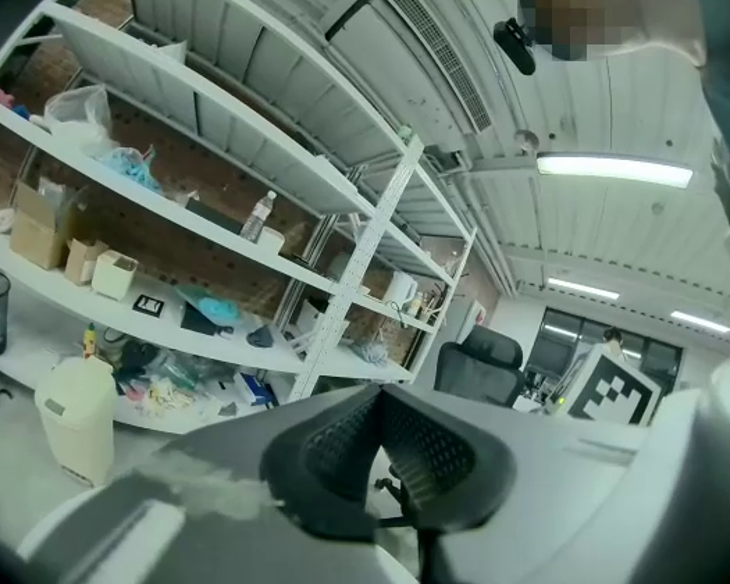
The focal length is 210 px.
Work out how far the surface at (x=434, y=118) is from the camera's viewpoint.
[1] 1.28 meters
[2] 0.65 meters
1

Depth-wise, how much farther is the surface at (x=509, y=320) than the surface at (x=399, y=430)?
[1] 9.05 meters
[2] 4.21 meters
[3] 6.17 meters
2

Quick one: depth of the surface at (x=306, y=284)?
[1] 3.93 meters
[2] 0.92 meters
[3] 1.49 meters
[4] 2.42 meters
3

What depth would a depth sensor at the camera report for the surface at (x=509, y=139)?
[1] 1.39 meters
[2] 5.02 meters
[3] 2.64 meters
1

